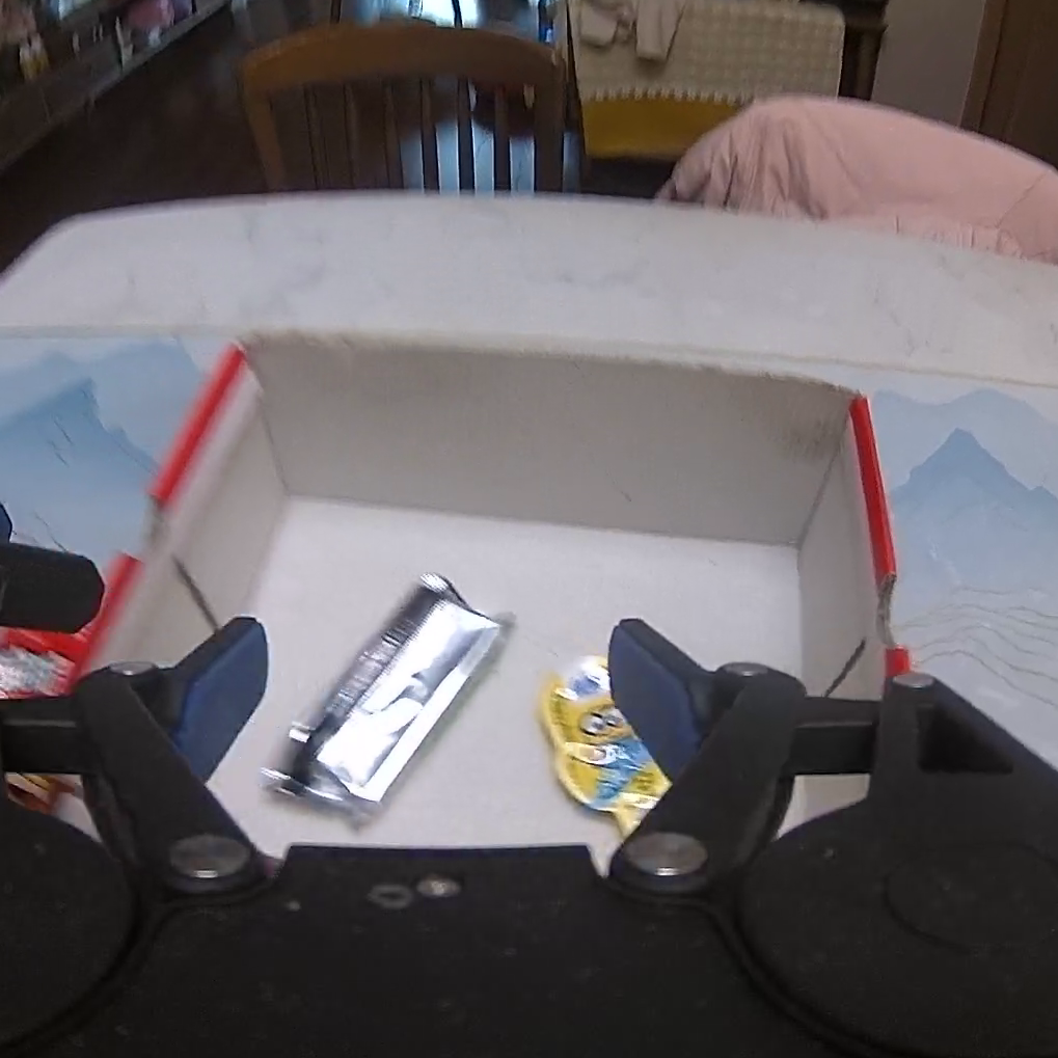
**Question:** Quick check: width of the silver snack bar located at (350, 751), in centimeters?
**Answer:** approximately 4.4 centimeters

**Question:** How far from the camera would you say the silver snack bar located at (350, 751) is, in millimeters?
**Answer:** approximately 299 millimeters

